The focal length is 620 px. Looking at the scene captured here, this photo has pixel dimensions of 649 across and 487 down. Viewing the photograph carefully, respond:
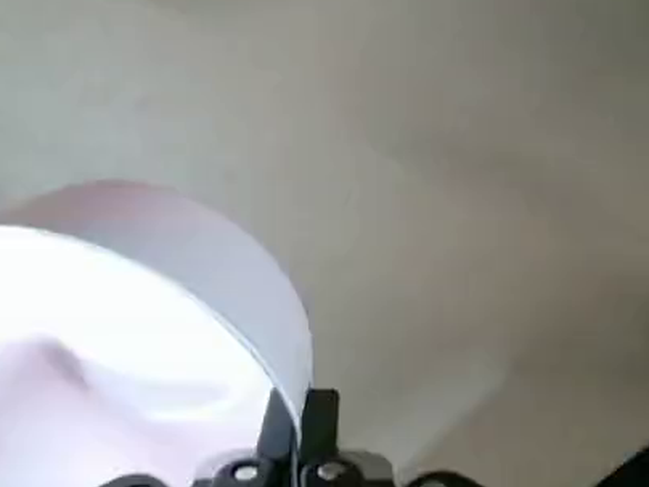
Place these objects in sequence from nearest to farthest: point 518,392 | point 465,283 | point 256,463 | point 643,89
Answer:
point 256,463 → point 643,89 → point 465,283 → point 518,392

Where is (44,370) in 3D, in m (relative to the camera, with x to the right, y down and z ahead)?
(-0.085, 0.038, 0.193)

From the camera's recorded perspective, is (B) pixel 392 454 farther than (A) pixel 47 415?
Yes

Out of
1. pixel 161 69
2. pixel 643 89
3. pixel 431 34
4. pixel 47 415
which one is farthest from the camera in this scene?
pixel 643 89

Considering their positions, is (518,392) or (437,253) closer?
(437,253)

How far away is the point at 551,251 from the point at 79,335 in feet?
1.173

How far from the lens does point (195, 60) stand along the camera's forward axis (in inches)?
11.97

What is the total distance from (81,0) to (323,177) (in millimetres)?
159

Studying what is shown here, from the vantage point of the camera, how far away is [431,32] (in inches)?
12.75

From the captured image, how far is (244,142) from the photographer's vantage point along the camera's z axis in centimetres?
33.9

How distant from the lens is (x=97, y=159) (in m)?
0.325

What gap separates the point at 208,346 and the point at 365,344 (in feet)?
0.939

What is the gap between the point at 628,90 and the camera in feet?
1.245

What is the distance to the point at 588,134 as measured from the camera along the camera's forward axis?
0.393m

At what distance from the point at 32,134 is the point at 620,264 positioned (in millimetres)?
425

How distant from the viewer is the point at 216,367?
19.8 cm

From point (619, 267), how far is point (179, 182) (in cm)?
34.9

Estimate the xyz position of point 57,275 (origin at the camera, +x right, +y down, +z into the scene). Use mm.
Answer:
(-76, 9, 180)

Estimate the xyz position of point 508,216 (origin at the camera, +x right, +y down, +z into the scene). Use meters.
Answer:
(0.126, -0.019, 0.423)

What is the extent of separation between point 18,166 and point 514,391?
0.439 meters

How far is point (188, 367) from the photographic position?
20.0 centimetres

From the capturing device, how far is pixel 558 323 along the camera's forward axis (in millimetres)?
513

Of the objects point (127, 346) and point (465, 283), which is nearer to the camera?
point (127, 346)
